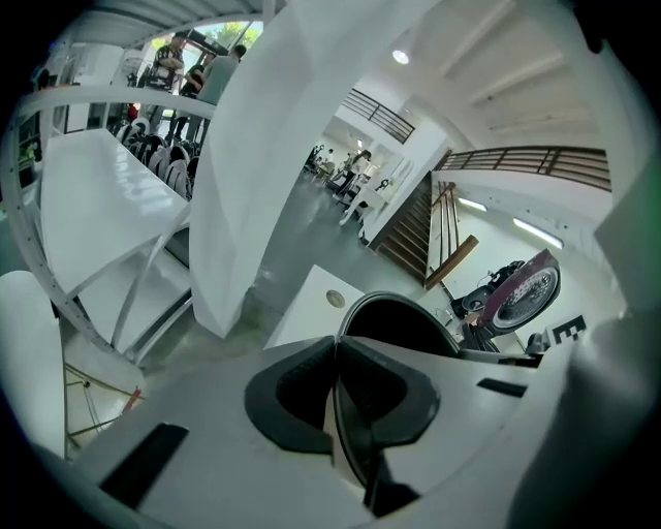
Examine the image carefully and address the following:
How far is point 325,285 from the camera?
42.9 cm

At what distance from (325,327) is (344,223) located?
257.4cm

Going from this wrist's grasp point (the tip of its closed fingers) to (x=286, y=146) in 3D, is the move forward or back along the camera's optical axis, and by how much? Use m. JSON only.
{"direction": "forward", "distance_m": 0.236}

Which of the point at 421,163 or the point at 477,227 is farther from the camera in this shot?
the point at 477,227

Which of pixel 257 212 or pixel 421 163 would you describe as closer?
pixel 257 212

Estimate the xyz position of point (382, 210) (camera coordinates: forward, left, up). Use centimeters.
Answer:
(233.4, -76.0, 81.3)

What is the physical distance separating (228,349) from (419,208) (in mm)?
4376

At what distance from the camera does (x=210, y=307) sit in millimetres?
611

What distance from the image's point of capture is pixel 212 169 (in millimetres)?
307

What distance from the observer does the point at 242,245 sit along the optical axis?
0.469 m

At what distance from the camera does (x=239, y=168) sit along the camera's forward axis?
1.012 ft

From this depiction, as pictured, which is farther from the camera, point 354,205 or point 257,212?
point 354,205

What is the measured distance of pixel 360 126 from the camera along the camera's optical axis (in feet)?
13.785

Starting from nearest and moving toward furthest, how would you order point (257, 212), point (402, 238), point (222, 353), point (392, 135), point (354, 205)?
point (257, 212) → point (222, 353) → point (354, 205) → point (402, 238) → point (392, 135)

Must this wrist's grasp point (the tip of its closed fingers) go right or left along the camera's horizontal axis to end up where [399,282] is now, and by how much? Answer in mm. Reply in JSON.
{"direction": "right", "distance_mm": 974}

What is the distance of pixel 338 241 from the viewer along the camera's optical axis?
7.119 feet

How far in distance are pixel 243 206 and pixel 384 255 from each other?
8.386 ft

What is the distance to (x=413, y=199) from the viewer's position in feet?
6.606

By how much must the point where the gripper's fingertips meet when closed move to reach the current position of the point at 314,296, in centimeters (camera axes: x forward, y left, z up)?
(26.9, 5.8, -3.2)

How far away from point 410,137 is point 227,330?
21.777 ft

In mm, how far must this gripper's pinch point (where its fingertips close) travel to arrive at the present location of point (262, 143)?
402

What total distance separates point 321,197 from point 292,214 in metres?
1.427

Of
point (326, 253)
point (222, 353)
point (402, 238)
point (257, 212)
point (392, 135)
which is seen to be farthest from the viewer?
point (392, 135)

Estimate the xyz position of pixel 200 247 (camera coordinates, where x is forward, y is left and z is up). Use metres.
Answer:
(0.437, 0.459, 0.049)

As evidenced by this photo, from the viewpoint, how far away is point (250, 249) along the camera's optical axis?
54.8 cm

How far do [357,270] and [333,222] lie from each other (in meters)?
1.053

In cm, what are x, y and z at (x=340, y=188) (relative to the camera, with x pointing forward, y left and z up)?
(391.8, -15.4, 195.1)
